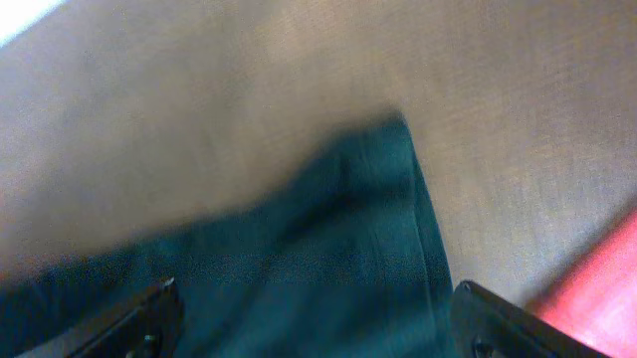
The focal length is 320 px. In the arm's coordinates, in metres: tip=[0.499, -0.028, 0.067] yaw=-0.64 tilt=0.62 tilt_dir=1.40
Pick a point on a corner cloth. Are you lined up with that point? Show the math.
Corner cloth: pixel (338, 248)
Spot straight below the gripper: (359, 263)
Offset right in the picture ≈ -0.010 m
Offset up in the picture ≈ 0.007 m
Picture right, in the arm's axes = (cos(yaw), sin(yaw)) = (cos(-0.64), sin(-0.64)) = (0.802, -0.597)
Picture up, in the arm's axes = (-sin(yaw), cos(yaw)) = (0.597, 0.802)
Move = offset right × picture right + offset up × picture up = -0.010 × (0.802, -0.597) + 0.007 × (0.597, 0.802) = (-0.004, 0.012) m
New position = tip + move = (0.499, -0.028) + (-0.004, 0.012) = (0.495, -0.016) m
Distance to move = √((-0.004)² + 0.012²) = 0.013 m
Lined up (within 0.02 m)? 0.013 < 0.02, so yes
